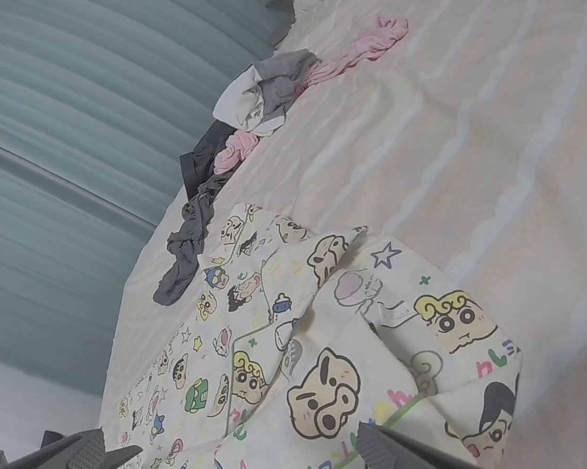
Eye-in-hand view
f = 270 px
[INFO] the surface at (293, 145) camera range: 46.6 cm.
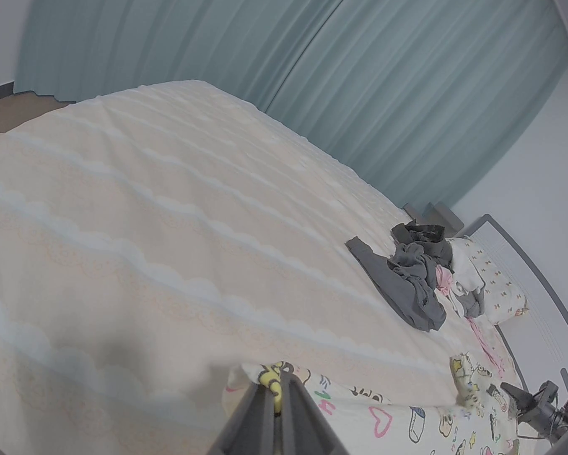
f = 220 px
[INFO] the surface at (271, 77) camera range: 102.7 cm.
